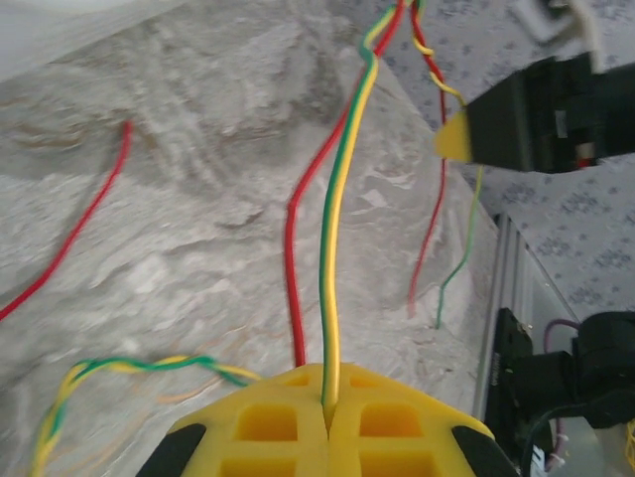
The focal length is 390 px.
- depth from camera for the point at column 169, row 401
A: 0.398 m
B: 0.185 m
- B
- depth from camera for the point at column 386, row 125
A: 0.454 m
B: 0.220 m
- A
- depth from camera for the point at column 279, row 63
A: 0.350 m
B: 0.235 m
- A
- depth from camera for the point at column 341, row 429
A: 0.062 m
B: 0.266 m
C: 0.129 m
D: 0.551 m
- A
